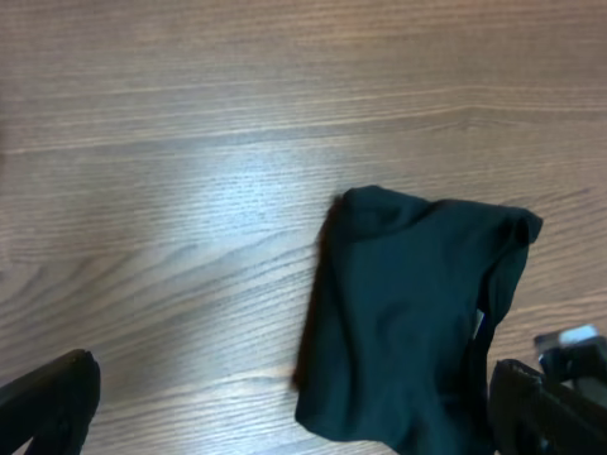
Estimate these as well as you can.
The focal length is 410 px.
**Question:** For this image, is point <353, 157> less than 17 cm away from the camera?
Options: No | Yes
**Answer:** No

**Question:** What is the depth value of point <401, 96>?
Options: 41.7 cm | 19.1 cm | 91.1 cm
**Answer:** 41.7 cm

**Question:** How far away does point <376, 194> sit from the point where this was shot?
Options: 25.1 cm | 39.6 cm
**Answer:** 39.6 cm

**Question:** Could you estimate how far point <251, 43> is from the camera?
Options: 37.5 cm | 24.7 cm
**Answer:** 37.5 cm

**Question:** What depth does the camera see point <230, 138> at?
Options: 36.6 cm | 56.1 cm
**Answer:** 36.6 cm

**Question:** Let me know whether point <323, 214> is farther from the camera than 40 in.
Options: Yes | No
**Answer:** No

